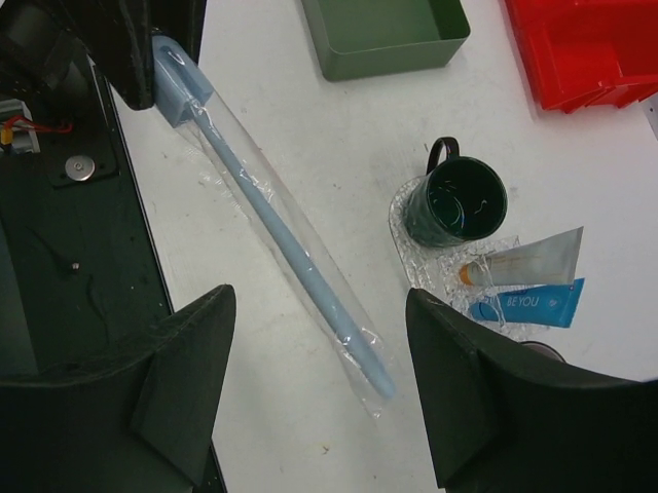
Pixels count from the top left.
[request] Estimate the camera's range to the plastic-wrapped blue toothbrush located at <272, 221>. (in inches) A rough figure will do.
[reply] 6 inches
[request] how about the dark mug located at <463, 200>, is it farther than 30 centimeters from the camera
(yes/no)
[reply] yes
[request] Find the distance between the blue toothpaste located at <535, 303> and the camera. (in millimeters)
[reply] 368 millimeters
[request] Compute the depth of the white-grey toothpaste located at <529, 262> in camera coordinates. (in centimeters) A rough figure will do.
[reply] 36 centimeters
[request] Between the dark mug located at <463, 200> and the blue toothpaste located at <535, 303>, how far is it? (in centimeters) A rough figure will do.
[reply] 16 centimeters
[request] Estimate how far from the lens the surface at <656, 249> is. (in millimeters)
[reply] 545 millimeters
